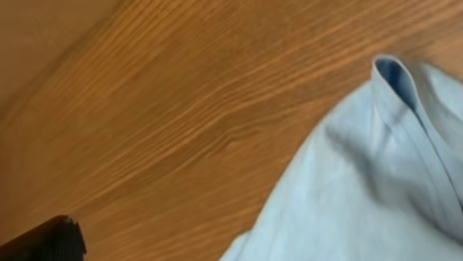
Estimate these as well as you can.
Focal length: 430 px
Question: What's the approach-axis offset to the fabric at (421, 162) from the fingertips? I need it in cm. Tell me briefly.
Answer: The approach depth from the fingertips to the fabric at (421, 162) is about 12.4 centimeters.

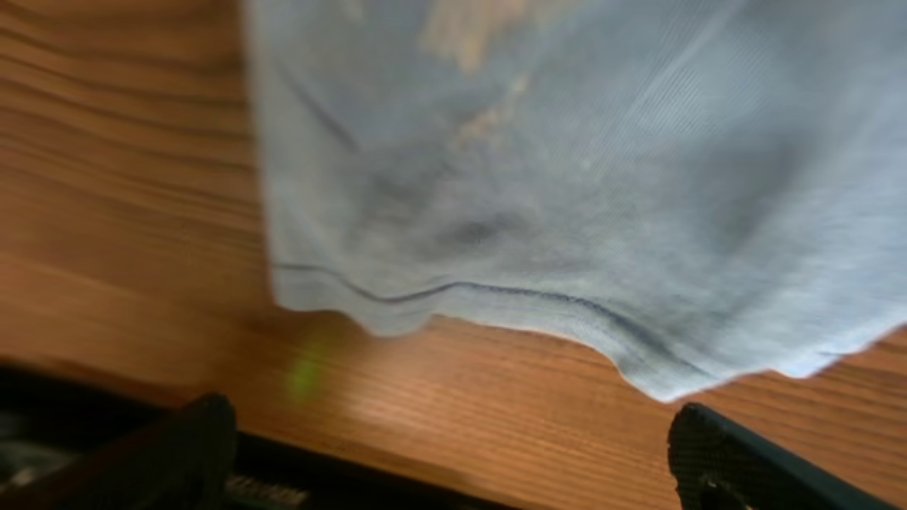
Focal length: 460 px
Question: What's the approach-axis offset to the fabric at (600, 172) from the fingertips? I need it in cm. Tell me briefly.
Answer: The approach depth from the fingertips to the fabric at (600, 172) is about 3.5 centimeters.

